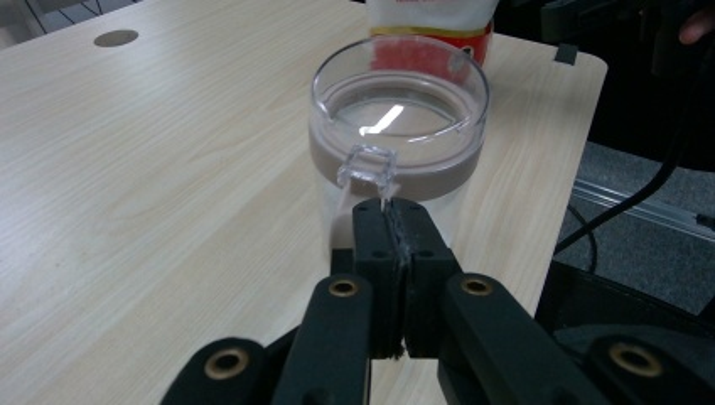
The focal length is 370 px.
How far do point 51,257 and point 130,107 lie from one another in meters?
0.167

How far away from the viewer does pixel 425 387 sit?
176 mm

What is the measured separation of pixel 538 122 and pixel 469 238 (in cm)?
15.8

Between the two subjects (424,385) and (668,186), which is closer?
(424,385)

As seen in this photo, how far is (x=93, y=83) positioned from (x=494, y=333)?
17.27 inches

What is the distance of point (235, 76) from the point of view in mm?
375

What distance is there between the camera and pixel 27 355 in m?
0.184

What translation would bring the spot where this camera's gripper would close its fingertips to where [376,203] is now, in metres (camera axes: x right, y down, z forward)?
(-0.003, -0.007, 0.006)

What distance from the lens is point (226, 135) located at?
1.009 feet

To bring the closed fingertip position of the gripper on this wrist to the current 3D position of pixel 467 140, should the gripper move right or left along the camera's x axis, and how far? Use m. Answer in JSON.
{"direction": "right", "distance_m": 0.036}

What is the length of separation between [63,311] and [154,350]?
61 mm

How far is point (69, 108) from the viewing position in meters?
0.331

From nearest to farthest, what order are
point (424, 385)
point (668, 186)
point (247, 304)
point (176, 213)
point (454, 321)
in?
1. point (454, 321)
2. point (424, 385)
3. point (247, 304)
4. point (176, 213)
5. point (668, 186)

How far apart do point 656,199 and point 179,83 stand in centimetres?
138.5

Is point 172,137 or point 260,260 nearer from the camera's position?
point 260,260

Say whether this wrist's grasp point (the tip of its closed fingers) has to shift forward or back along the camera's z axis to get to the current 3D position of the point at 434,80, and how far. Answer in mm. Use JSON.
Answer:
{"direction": "forward", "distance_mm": 71}

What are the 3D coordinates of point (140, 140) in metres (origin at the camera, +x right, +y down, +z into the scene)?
(-0.179, -0.051, 0.301)

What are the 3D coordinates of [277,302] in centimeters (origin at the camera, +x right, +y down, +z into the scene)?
(-4.5, 5.6, 20.5)

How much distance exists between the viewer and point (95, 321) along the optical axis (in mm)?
196

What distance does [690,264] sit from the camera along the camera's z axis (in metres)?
1.003

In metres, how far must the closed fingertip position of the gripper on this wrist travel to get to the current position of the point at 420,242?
0.028

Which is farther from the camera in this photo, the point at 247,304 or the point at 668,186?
the point at 668,186

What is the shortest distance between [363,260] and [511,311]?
3.1cm

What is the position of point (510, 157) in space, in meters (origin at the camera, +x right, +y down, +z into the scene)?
(0.122, -0.036, 0.293)

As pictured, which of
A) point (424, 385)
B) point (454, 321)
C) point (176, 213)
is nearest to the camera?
point (454, 321)

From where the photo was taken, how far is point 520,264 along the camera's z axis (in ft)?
0.737

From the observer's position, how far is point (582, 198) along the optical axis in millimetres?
1138
